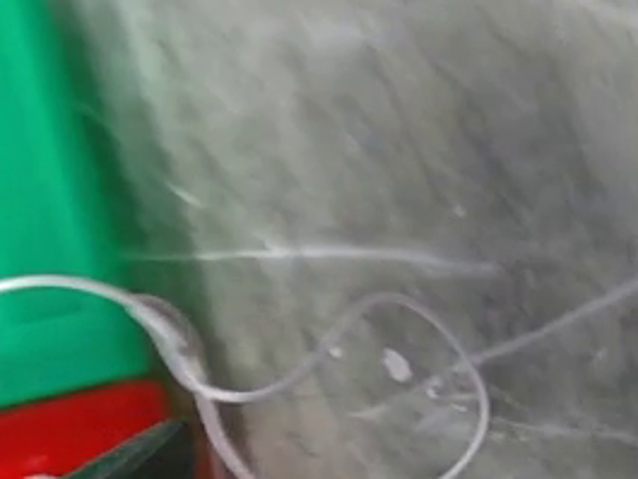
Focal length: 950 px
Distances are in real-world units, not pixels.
Based on this photo, what's the distance between the point at 311,328 and the point at 44,155?
0.070 metres
How far from the camera would you say the point at 44,155 is?
0.218 metres
Tell me the distance from the viewpoint to the point at 403,78.
0.220 metres
